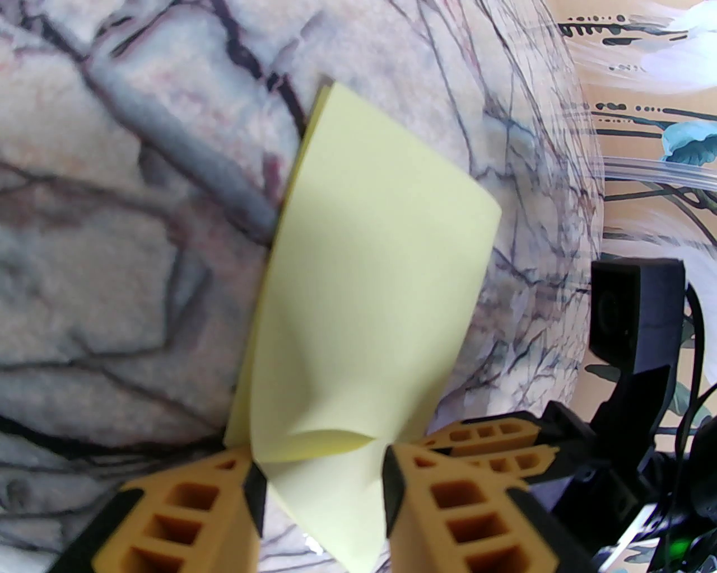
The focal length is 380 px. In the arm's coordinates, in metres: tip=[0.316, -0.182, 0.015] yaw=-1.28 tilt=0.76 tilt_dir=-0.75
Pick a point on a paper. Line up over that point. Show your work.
Paper: at (387, 233)
Where the gripper would land: (286, 435)
Error right in the picture ~ 0.035 m
Error up in the picture ~ 0.055 m
Picture right, in the arm's axes = (cos(yaw), sin(yaw)) = (cos(-1.28), sin(-1.28)) = (0.287, -0.958)
Picture up, in the arm's axes = (-sin(yaw), cos(yaw)) = (0.958, 0.287)
Move = error right * picture right + error up * picture up = 0.035 * (0.287, -0.958) + 0.055 * (0.958, 0.287) = (0.063, -0.018) m
Target = tip + move = (0.316, -0.182) + (0.063, -0.018) = (0.379, -0.200) m
Distance to move = sqrt(0.063**2 + (-0.018)**2) = 0.066 m
Lined up already (within 0.02 m)? 0.066 >= 0.02, so no
